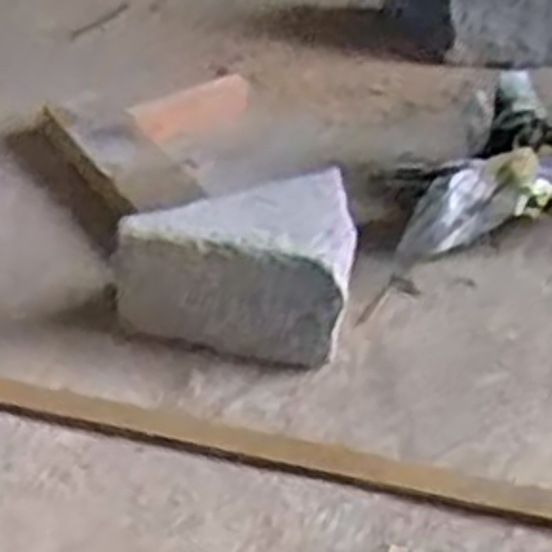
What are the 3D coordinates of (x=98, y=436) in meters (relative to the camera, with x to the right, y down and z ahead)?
(-0.095, 0.086, 0.634)

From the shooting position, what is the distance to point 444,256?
2.486 feet

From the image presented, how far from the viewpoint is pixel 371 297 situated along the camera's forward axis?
0.730 meters

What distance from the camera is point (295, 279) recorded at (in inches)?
25.83

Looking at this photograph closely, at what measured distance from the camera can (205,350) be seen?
701 millimetres

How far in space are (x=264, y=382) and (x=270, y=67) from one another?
17.41 inches

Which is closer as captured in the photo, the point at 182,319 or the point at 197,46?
the point at 182,319

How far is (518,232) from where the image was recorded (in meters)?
0.785

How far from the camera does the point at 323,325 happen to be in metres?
0.662

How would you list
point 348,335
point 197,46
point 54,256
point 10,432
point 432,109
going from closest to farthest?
point 10,432
point 348,335
point 54,256
point 432,109
point 197,46

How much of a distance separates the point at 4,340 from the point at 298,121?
13.62 inches

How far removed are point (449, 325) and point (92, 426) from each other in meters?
0.224

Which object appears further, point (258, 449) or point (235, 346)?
point (235, 346)

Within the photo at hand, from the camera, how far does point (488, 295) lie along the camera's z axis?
75.1 centimetres

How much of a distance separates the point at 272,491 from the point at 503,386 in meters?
0.155

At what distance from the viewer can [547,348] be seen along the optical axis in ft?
2.318

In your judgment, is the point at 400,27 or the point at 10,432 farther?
the point at 400,27

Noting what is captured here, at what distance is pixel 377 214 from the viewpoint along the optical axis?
83.5 centimetres

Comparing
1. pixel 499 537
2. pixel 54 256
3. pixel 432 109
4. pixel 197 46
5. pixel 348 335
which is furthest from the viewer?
pixel 197 46

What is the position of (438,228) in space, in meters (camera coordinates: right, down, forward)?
(0.097, -0.028, 0.742)

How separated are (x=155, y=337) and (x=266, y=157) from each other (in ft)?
0.803

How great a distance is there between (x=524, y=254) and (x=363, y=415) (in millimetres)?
197

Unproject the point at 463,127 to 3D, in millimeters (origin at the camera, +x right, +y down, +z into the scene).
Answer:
(125, -99, 839)
